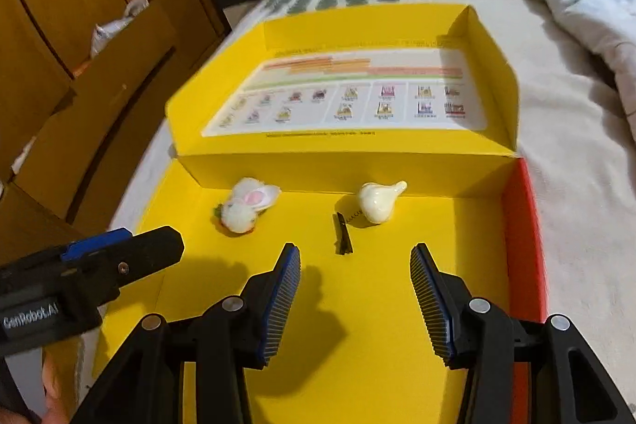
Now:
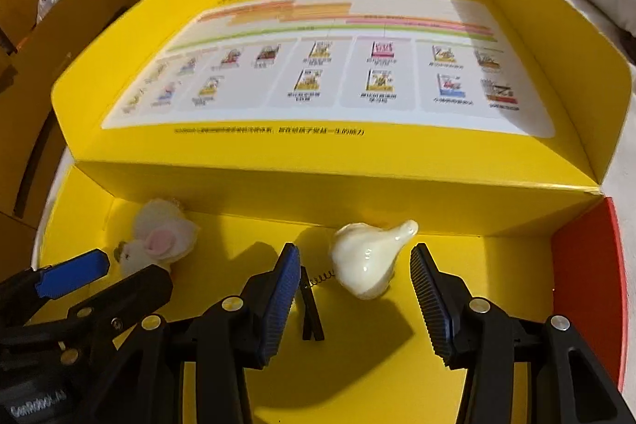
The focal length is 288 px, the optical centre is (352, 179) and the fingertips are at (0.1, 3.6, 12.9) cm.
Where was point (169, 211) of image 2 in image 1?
[255, 183]
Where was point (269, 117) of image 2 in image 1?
[324, 128]
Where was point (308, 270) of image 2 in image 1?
[343, 214]
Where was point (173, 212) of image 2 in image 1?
[258, 183]
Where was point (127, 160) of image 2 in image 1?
[221, 153]
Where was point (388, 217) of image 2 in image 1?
[390, 180]
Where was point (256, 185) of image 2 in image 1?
[316, 161]
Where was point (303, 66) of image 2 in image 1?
[342, 102]
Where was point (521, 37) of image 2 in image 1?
[484, 70]
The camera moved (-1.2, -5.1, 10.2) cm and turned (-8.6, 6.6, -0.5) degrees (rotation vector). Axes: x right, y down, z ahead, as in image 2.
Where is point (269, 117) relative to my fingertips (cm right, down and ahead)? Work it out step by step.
Same point in image 1: (324, 128)
Lens distortion: small
With the camera's turn undone = (324, 128) rotated by (8.6, -6.6, 0.5) degrees = (289, 80)
Disparity in y = 80 - 117 = -37 px
Pixels from centre = 80 - 179 = -99 px
Depth = (focal length * move down - pixels from centre * move ahead) / disparity = (288 * (-5.1) - (-99) * 10.2) / (-37) = (-1468.8 - (-1009.8)) / (-37) = -459 / (-37) = 12.4 cm
Right of the camera ~ -3.8 cm
Down from the camera ~ -2.8 cm
From the fingertips = (right, down, depth) - fingertips = (-3.8, -2.8, 12.4) - (0.1, 3.6, 12.9) = (-3.9, -6.4, -0.5) cm
Between the fingers? no
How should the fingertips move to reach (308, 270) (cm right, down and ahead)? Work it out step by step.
Same point in image 1: (343, 214)
Lens distortion: small
With the camera's turn undone = (343, 214) rotated by (8.6, -6.6, 0.5) degrees = (310, 170)
Disparity in y = 170 - 270 = -100 px
Pixels from centre = 170 - 179 = -9 px
Depth = (focal length * move down - pixels from centre * move ahead) / disparity = (288 * (-5.1) - (-9) * 10.2) / (-100) = (-1468.8 - (-91.8)) / (-100) = -1377 / (-100) = 13.8 cm
Right of the camera ~ -2.2 cm
Down from the camera ~ 4.5 cm
From the fingertips = (right, down, depth) - fingertips = (-2.2, 4.5, 13.8) - (0.1, 3.6, 12.9) = (-2.3, 0.9, 0.9) cm
Between the fingers? maybe
